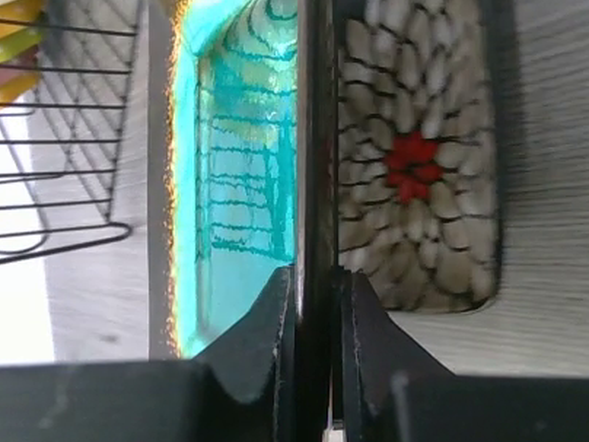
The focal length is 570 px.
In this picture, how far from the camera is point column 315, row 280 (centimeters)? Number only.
11.0
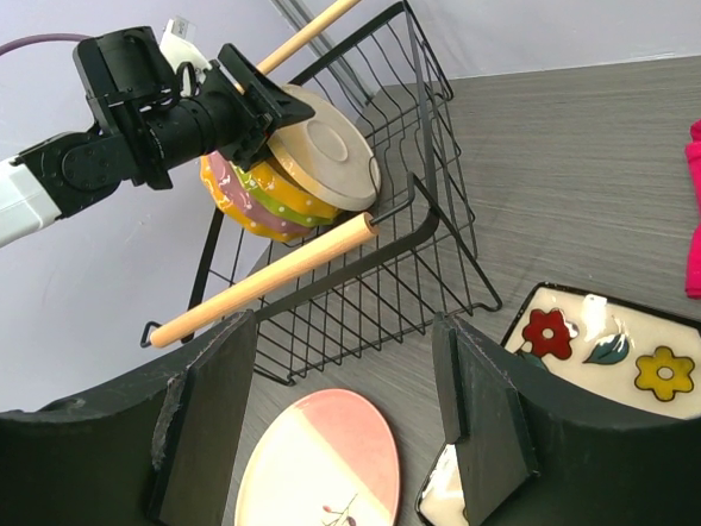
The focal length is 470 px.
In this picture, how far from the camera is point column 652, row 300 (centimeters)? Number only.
36.5
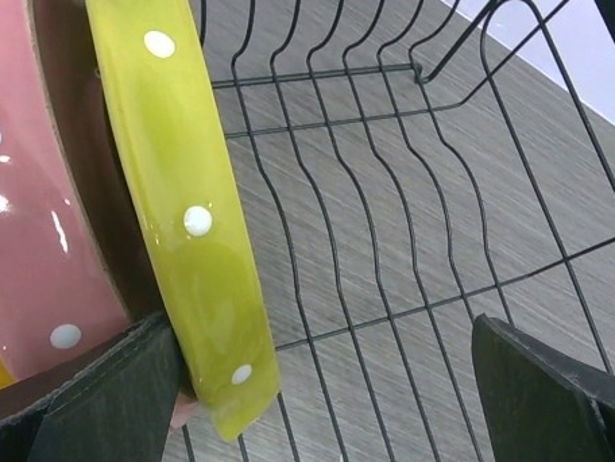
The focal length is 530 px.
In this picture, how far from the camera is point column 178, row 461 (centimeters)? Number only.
27.2
